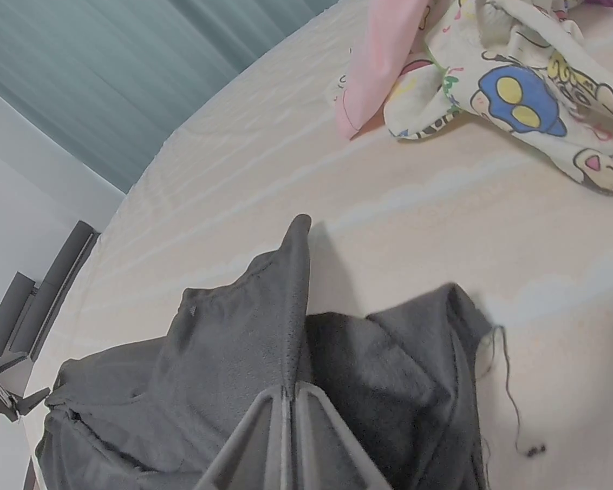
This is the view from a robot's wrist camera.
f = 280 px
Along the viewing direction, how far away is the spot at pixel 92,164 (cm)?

Estimated at 193.7 centimetres.

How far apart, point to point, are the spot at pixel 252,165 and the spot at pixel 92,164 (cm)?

Close to 245.2 centimetres.

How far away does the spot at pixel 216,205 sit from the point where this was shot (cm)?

Roughly 32.5 centimetres.

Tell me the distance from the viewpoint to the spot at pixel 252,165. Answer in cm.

I'd estimate 32.3 centimetres.

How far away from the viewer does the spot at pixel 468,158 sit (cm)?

Approximately 14.5 centimetres.

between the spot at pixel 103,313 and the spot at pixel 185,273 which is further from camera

The spot at pixel 103,313 is more distant.

